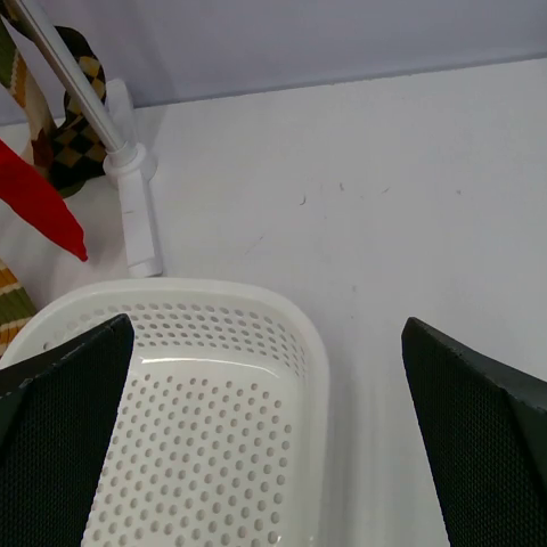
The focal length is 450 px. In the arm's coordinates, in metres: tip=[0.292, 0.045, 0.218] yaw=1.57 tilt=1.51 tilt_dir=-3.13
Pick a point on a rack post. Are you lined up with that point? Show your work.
Rack post: pixel (80, 86)
Where the gripper would land if lowered straight down: (318, 433)
Offset right in the image ≈ -0.214 m
Offset up in the image ≈ 0.338 m
Image right, in the arm's axes = (cos(yaw), sin(yaw)) = (cos(1.57), sin(1.57)) = (0.001, 1.000)
Image up, in the arm's axes = (-sin(yaw), cos(yaw)) = (-1.000, 0.001)
Move = offset right × image right + offset up × image up = -0.214 × (0.001, 1.000) + 0.338 × (-1.000, 0.001) = (-0.338, -0.214) m
New position = tip + move = (0.292, 0.045) + (-0.338, -0.214) = (-0.046, -0.169) m
Distance to move = √((-0.338)² + (-0.214)²) = 0.400 m
Lined up (within 0.02 m)? 0.400 ≥ 0.02, so no
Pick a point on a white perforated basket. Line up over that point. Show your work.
White perforated basket: pixel (301, 343)
Where the gripper would land if lowered straight down: (318, 433)
Offset right in the image ≈ -0.009 m
Offset up in the image ≈ 0.059 m
Image right, in the arm's axes = (cos(yaw), sin(yaw)) = (cos(1.57), sin(1.57)) = (0.001, 1.000)
Image up, in the arm's axes = (-sin(yaw), cos(yaw)) = (-1.000, 0.001)
Move = offset right × image right + offset up × image up = -0.009 × (0.001, 1.000) + 0.059 × (-1.000, 0.001) = (-0.059, -0.009) m
New position = tip + move = (0.292, 0.045) + (-0.059, -0.009) = (0.233, 0.036) m
Distance to move = √((-0.059)² + (-0.009)²) = 0.060 m
Lined up already (within 0.02 m)? 0.060 ≥ 0.02, so no
